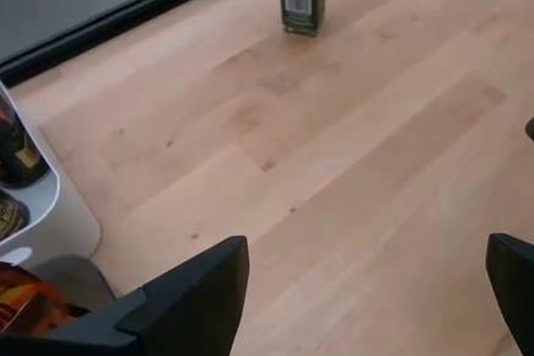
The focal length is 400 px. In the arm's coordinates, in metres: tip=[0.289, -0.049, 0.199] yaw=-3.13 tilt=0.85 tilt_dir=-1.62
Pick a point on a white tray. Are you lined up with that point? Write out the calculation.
White tray: at (61, 231)
Where the gripper would land if lowered vertically: (319, 346)
Offset right in the picture ≈ -0.188 m
Offset up in the picture ≈ 0.069 m
Picture right, in the arm's axes = (cos(yaw), sin(yaw)) = (cos(-3.13), sin(-3.13)) = (-1.000, -0.012)
Picture up, in the arm's axes = (-sin(yaw), cos(yaw)) = (0.012, -1.000)
Move = offset right × picture right + offset up × picture up = -0.188 × (-1.000, -0.012) + 0.069 × (0.012, -1.000) = (0.189, -0.067) m
Goal = tip + move = (0.289, -0.049) + (0.189, -0.067) = (0.478, -0.116) m
Distance to move = √(0.189² + (-0.067)²) = 0.201 m
Lined up (within 0.02 m)? 0.201 ≥ 0.02, so no
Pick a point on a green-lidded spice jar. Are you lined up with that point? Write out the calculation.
Green-lidded spice jar: at (302, 4)
Where the gripper would land if lowered vertically: (319, 346)
Offset right in the picture ≈ -0.023 m
Offset up in the picture ≈ 0.337 m
Picture right, in the arm's axes = (cos(yaw), sin(yaw)) = (cos(-3.13), sin(-3.13)) = (-1.000, -0.012)
Picture up, in the arm's axes = (-sin(yaw), cos(yaw)) = (0.012, -1.000)
Move = offset right × picture right + offset up × picture up = -0.023 × (-1.000, -0.012) + 0.337 × (0.012, -1.000) = (0.027, -0.337) m
Goal = tip + move = (0.289, -0.049) + (0.027, -0.337) = (0.316, -0.386) m
Distance to move = √(0.027² + (-0.337)²) = 0.338 m
Lined up (within 0.02 m)? 0.338 ≥ 0.02, so no
